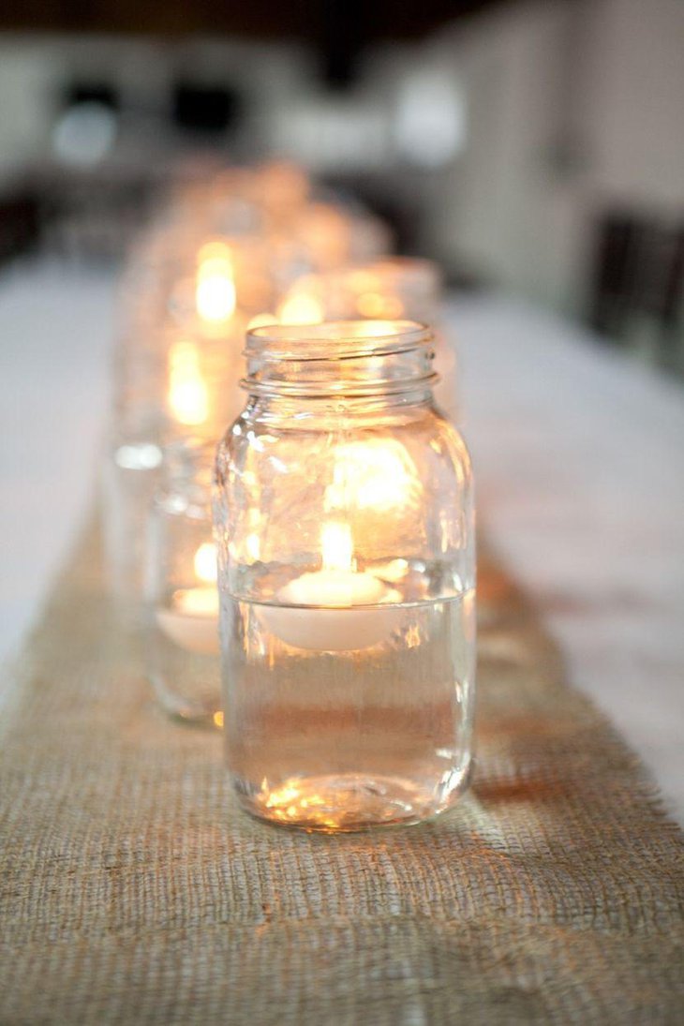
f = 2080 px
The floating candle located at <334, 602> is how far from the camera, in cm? 74.3 centimetres.
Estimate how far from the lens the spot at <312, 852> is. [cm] 73.4 centimetres.
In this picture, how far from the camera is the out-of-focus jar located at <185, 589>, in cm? 87.6 centimetres.
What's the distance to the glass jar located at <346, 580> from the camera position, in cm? 75.4 centimetres.
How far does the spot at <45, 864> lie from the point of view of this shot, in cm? 73.4 centimetres.
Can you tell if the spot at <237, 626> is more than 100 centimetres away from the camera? Nope.
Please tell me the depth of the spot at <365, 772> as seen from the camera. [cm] 75.6 centimetres.
